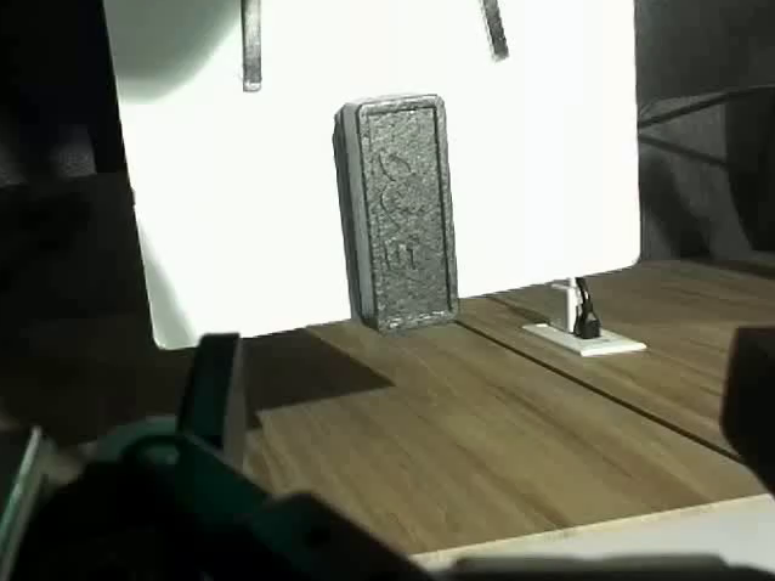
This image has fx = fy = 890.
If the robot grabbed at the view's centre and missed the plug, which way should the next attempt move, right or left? right
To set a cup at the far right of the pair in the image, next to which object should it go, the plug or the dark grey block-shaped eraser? the plug
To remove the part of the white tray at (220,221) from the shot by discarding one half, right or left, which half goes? left
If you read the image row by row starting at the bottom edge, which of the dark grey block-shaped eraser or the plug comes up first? the plug
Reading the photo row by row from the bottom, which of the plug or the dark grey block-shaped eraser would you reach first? the plug
